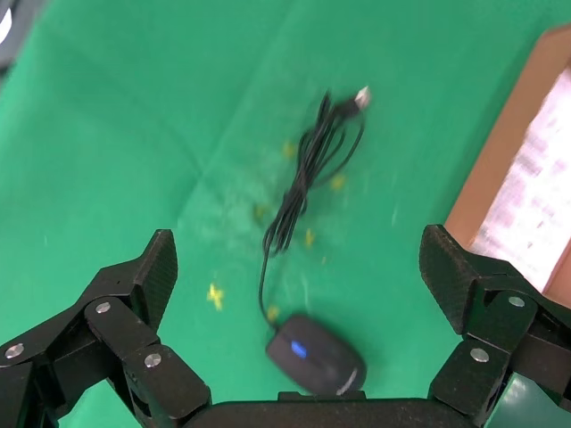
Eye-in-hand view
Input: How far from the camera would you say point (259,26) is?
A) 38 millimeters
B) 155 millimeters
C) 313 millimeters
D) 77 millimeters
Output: C) 313 millimeters
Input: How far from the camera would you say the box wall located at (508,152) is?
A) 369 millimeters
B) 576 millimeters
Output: A) 369 millimeters
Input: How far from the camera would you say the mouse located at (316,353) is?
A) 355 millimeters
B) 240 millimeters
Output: A) 355 millimeters
